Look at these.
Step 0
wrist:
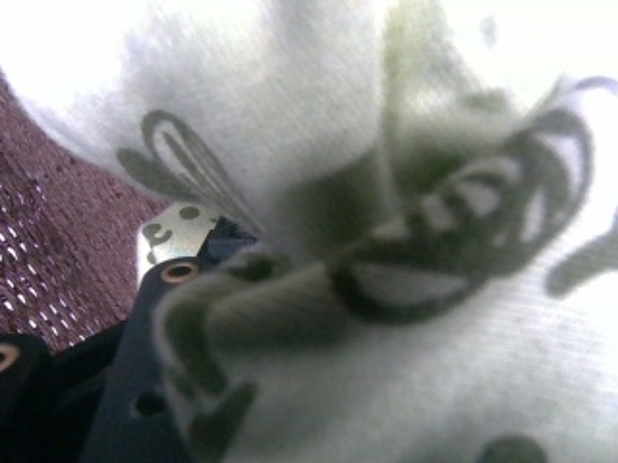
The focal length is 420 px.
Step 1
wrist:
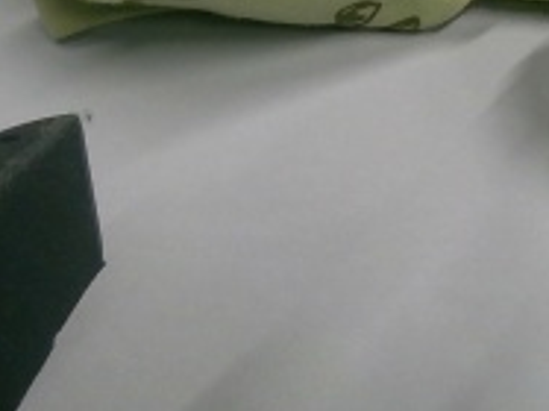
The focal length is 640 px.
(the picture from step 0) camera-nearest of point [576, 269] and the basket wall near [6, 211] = point [576, 269]
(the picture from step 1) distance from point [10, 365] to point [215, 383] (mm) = 53
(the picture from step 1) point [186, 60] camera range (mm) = 189
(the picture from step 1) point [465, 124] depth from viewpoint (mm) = 183
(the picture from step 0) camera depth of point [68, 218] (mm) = 296
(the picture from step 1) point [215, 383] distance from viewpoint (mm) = 125
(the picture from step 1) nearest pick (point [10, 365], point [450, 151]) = point [10, 365]
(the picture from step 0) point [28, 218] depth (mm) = 282
